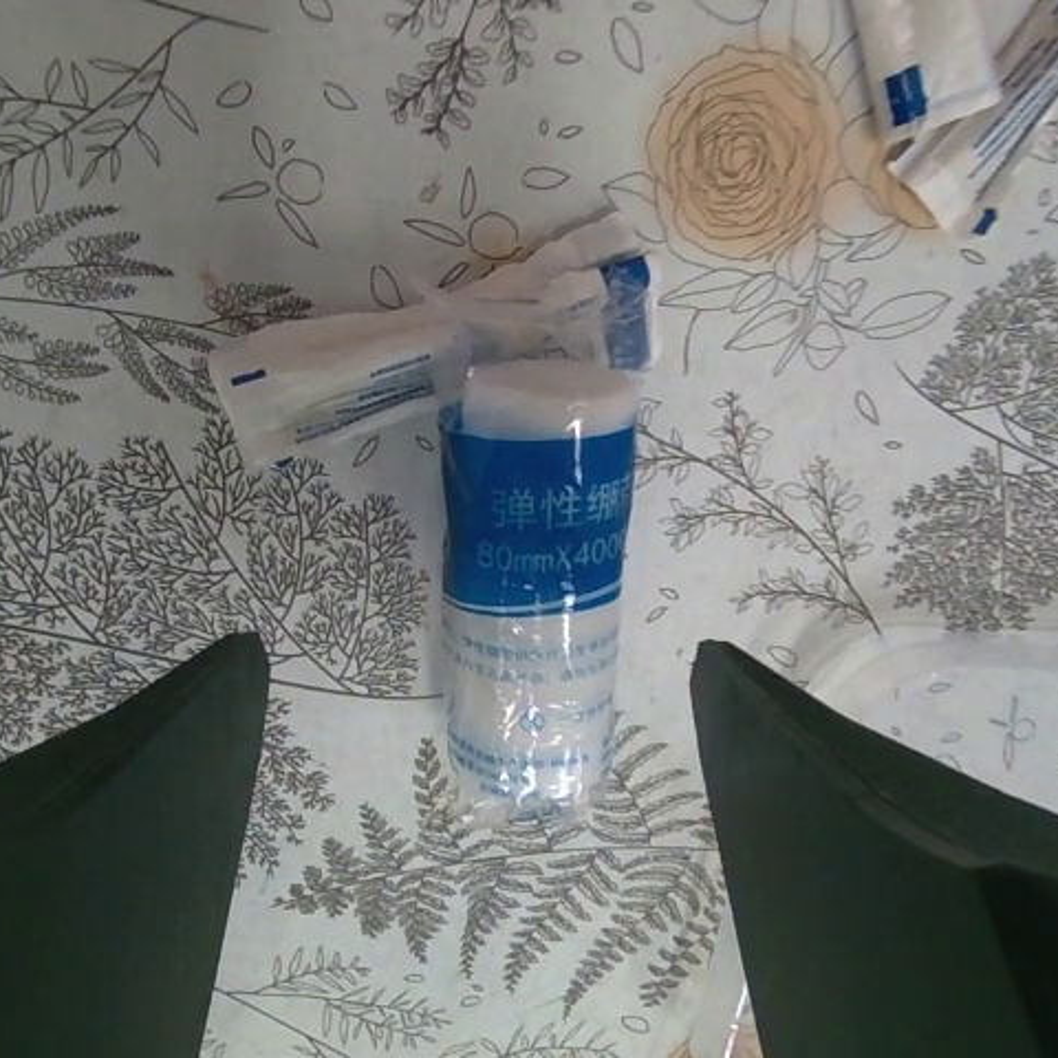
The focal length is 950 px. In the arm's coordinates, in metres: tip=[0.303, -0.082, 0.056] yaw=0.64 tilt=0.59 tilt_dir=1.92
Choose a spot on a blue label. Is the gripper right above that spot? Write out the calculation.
Blue label: pixel (541, 494)
Going straight down, the gripper lands at: (458, 601)
Error right in the image ~ 0.013 m
Error up in the image ~ 0.023 m
Image right, in the arm's axes = (cos(yaw), sin(yaw)) = (cos(0.64), sin(0.64)) = (0.802, 0.597)
Image up, in the arm's axes = (-sin(yaw), cos(yaw)) = (-0.597, 0.802)
Move = error right * image right + error up * image up = 0.013 * (0.802, 0.597) + 0.023 * (-0.597, 0.802) = (-0.003, 0.026) m
New position = tip + move = (0.303, -0.082) + (-0.003, 0.026) = (0.300, -0.056) m
Distance to move = sqrt((-0.003)**2 + 0.026**2) = 0.026 m
Lined up (within 0.02 m)? 0.026 >= 0.02, so no
